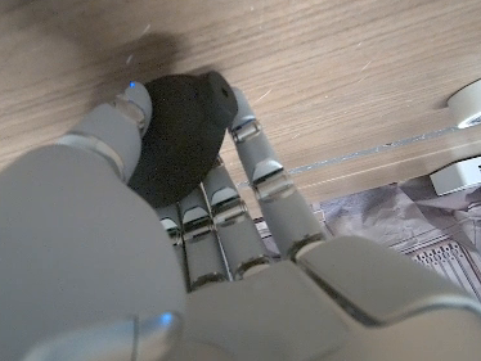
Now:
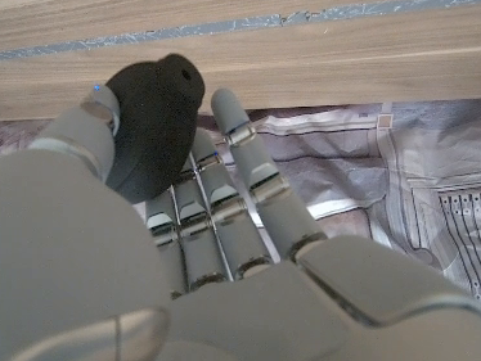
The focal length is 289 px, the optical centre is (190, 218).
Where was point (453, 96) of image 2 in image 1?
[361, 190]
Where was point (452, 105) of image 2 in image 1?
[362, 194]
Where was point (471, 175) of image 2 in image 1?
[397, 245]
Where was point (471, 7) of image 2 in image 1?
[356, 157]
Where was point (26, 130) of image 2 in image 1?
out of view
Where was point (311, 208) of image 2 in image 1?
hidden
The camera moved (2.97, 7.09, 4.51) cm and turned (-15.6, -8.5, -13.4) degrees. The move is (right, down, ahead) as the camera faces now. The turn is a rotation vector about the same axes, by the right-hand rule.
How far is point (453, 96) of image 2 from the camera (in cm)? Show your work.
Same point in image 1: (361, 190)
Lens distortion: small, but non-square pixels can throw off triangulation
Depth ≈ 46.5 cm
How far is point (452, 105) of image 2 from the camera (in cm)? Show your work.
Same point in image 1: (362, 194)
Lens distortion: small, but non-square pixels can throw off triangulation
Depth ≈ 50.0 cm
